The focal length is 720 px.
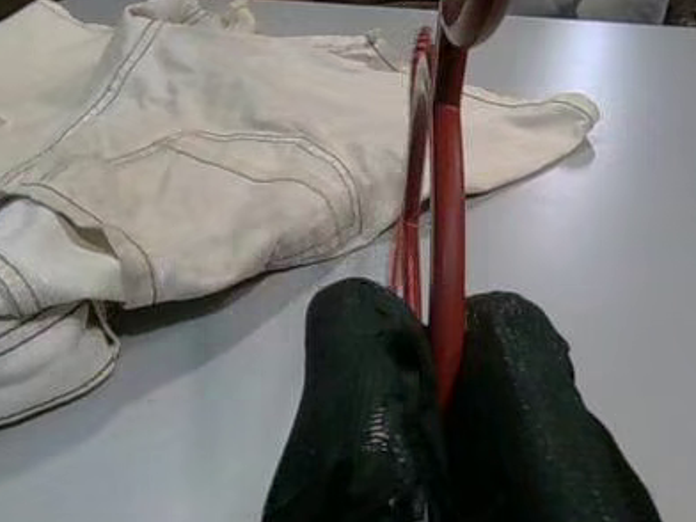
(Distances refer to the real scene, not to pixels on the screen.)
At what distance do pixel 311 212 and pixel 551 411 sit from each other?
10.44 inches

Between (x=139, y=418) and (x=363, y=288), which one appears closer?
(x=363, y=288)

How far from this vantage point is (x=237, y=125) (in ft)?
1.349

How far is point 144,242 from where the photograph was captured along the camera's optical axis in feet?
0.914

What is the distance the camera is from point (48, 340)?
0.250 m

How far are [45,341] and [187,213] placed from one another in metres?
0.102

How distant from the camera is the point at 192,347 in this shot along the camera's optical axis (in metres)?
0.291

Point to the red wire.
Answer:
(446, 187)

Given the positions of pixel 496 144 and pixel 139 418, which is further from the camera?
pixel 496 144

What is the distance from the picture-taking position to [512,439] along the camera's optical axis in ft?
0.219

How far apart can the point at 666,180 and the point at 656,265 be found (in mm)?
99

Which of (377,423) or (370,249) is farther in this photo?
(370,249)

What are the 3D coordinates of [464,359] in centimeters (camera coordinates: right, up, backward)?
(1.3, -1.1, -8.1)

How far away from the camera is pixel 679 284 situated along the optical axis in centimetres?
32.4

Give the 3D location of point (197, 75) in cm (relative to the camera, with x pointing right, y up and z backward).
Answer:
(-9.5, 11.7, -45.9)

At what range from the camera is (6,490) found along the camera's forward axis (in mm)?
231

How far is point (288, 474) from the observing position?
6.9 centimetres

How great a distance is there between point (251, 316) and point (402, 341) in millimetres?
233
